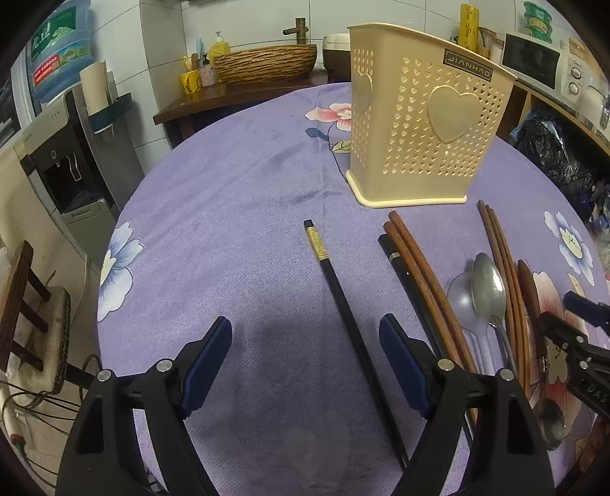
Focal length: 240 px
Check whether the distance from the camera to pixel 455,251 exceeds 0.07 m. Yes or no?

Yes.

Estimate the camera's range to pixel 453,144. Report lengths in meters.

0.150 m.

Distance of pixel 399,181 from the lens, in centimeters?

Looks like 18.1 cm.

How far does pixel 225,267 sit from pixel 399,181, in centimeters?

Close to 15.7 cm.

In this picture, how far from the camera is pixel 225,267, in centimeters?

16.1 cm from the camera.

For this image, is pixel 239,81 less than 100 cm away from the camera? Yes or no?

Yes.

